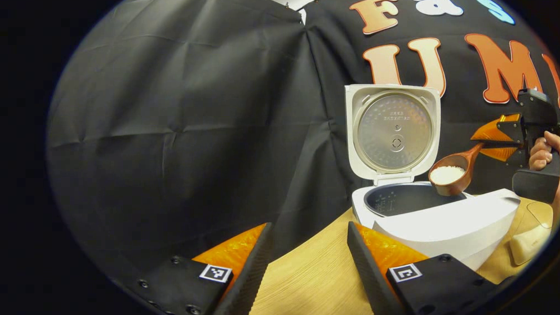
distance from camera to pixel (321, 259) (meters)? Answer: 0.321
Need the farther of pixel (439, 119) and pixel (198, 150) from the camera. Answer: pixel (198, 150)
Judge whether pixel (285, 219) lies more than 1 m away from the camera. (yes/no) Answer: no
